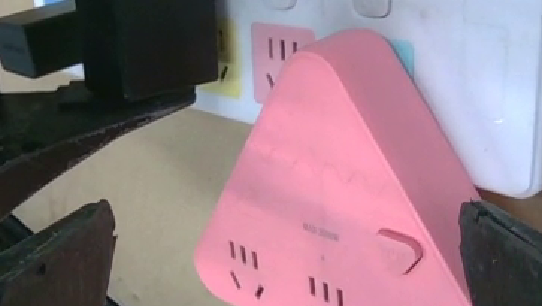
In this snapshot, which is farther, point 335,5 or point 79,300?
point 335,5

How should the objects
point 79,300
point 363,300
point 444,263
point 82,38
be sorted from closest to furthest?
point 79,300
point 444,263
point 363,300
point 82,38

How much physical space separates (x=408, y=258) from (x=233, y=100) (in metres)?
0.11

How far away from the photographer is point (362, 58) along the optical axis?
0.20 m

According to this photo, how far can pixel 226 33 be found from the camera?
26.9cm

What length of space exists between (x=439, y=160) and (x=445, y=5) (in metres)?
0.05

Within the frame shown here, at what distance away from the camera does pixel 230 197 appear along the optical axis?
9.87 inches

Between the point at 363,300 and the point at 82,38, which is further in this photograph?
the point at 82,38

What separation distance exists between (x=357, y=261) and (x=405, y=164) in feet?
0.14

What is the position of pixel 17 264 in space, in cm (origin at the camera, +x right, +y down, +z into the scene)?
(-3.8, 1.7, 10.0)

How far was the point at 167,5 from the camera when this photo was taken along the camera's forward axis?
23.8cm

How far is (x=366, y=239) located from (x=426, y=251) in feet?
0.07

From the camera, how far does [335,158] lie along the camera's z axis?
20.5 cm

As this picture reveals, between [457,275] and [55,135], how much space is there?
0.14 meters

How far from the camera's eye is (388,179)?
0.630 feet

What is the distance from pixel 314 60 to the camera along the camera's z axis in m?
0.20

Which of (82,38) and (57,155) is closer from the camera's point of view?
(57,155)

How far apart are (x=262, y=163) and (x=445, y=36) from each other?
0.254 ft

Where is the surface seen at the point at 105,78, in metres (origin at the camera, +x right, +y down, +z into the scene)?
(-0.062, -0.028, 0.243)

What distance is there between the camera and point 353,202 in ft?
0.68

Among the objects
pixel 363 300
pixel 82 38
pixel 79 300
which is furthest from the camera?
pixel 82 38

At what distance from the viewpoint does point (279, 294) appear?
0.822 ft

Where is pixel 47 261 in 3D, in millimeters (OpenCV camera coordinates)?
(-35, 17, 106)
